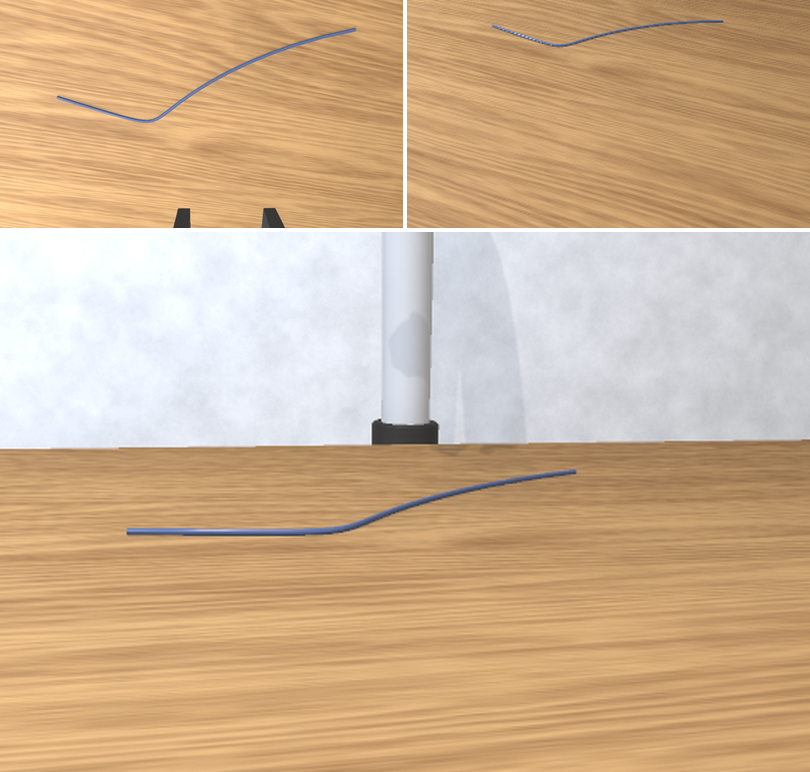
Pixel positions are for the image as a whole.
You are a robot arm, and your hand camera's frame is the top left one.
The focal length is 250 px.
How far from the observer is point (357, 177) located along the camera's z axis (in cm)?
48.6

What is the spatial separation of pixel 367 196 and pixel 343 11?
0.367 metres

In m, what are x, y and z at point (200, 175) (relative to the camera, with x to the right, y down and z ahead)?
(-0.002, 0.115, 0.476)

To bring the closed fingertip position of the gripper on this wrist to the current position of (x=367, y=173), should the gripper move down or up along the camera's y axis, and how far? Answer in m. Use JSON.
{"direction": "down", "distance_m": 0.063}

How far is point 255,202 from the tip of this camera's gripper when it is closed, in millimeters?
423

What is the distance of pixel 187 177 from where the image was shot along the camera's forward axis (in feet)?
1.567

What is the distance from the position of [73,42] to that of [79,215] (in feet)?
1.134

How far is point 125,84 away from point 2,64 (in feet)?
0.602

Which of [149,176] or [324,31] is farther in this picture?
[149,176]

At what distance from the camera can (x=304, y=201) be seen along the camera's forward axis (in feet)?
1.672

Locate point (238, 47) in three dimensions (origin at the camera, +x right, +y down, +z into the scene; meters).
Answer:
(0.055, -0.099, 0.380)

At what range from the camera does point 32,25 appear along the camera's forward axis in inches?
14.21

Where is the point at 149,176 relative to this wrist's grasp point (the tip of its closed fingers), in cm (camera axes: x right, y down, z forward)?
(-10.9, 6.7, 35.9)

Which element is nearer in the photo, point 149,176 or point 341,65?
point 341,65

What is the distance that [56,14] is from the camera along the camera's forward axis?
35.6 centimetres

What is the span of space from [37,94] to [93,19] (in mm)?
155

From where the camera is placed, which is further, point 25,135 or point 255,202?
point 255,202

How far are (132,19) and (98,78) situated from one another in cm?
10.6

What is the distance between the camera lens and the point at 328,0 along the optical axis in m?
0.356

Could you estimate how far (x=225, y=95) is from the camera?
412mm

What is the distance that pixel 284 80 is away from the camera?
402 millimetres

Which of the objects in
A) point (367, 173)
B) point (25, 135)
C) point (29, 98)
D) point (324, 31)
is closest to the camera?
point (324, 31)

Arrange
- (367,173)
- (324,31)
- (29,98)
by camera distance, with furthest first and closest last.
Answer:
(367,173), (29,98), (324,31)

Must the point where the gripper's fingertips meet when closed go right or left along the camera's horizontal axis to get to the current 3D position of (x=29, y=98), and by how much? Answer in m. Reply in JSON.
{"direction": "left", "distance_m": 0.287}

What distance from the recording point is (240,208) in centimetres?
51.3

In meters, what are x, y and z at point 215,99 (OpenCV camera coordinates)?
(0.022, -0.024, 0.414)

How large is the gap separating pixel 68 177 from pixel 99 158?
79mm
